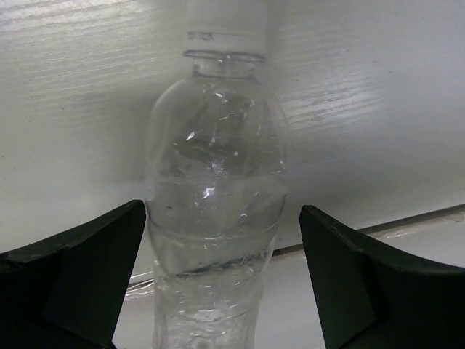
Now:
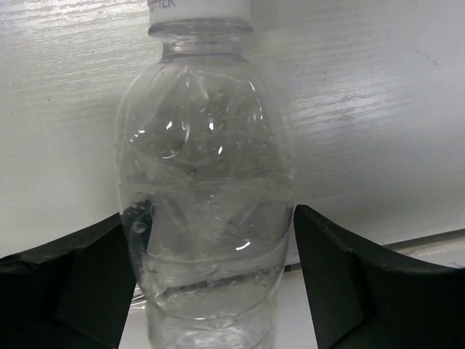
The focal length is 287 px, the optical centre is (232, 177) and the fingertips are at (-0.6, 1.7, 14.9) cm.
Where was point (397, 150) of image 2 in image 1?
[363, 145]
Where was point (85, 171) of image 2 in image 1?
[96, 158]
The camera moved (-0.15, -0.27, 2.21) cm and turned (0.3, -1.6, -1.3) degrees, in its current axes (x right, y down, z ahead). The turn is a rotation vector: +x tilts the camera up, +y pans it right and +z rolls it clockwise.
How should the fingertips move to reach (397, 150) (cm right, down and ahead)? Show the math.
Match in image 1: (363, 145)
Lens distortion: small
Corrected for the turn = (363, 145) rotated by (-0.3, 1.6, 1.3) degrees = (373, 149)
Parallax in x = 373 - 397 = -24 px
Pixels from centre = 373 - 232 = 141 px
Depth = (focal length * move right - pixels from centre * move ahead) / parallax = (287 * (-0.15) - 141 * 2.21) / (-24) = (-43.05 - 311.61) / (-24) = -354.66 / (-24) = 14.8 cm
Right of the camera = (x - centre x) * depth / focal length = (397 - 232) * 14.8 / 287 = 8.5 cm
Down from the camera = (y - centre y) * depth / focal length = (150 - 177) * 14.8 / 287 = -1.4 cm
Offset = (right, down, depth) - fingertips = (8.5, -1.4, 14.8) - (-0.6, 1.7, 14.9) = (9.1, -3.1, -0.1) cm
Between the fingers? no
